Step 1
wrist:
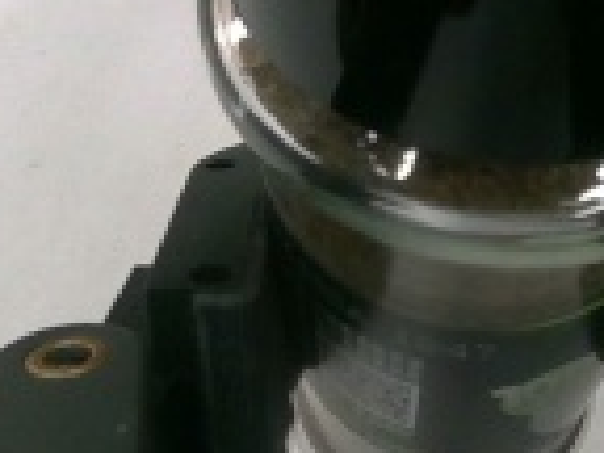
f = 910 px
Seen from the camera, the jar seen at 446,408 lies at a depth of 0.100 meters.
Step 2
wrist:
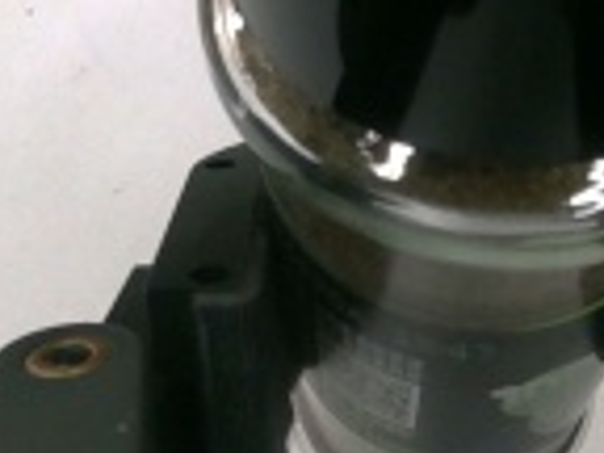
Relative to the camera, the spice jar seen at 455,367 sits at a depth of 0.093 meters.
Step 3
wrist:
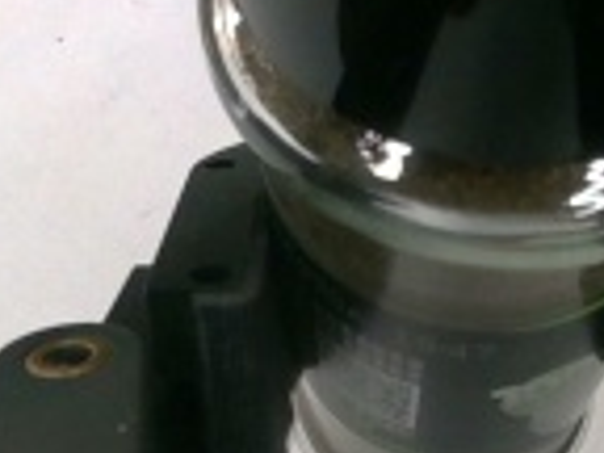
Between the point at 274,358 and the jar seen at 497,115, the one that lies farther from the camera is the point at 274,358.
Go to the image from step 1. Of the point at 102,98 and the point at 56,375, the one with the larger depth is the point at 102,98.
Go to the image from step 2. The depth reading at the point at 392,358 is 0.095 meters.
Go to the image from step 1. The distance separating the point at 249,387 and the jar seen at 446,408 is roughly 0.027 meters.
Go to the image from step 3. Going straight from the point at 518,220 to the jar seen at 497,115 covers 0.009 meters.
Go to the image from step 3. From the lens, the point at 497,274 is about 0.078 meters away.
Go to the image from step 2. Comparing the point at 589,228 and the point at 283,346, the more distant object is the point at 283,346.
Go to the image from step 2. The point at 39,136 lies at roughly 0.277 meters from the camera.
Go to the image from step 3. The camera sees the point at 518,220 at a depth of 0.069 meters.
